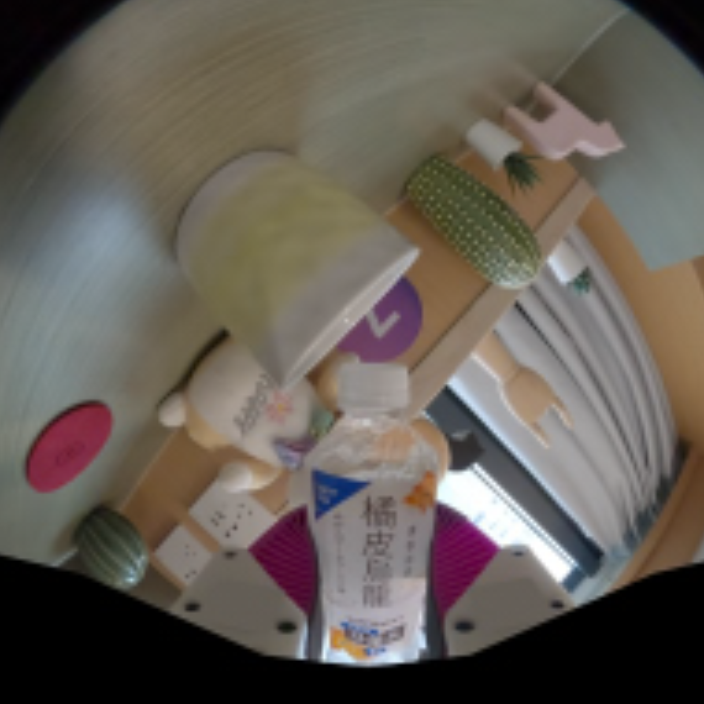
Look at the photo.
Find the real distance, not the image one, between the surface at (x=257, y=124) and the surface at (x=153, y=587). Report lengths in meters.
approx. 0.530 m

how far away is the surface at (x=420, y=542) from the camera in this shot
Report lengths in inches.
approx. 4.0 in

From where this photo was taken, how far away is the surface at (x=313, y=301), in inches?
approx. 4.2 in

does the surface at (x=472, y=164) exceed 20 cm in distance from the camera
yes

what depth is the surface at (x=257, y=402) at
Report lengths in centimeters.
approx. 25.8 cm

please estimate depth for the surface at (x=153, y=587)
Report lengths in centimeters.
approx. 29.7 cm

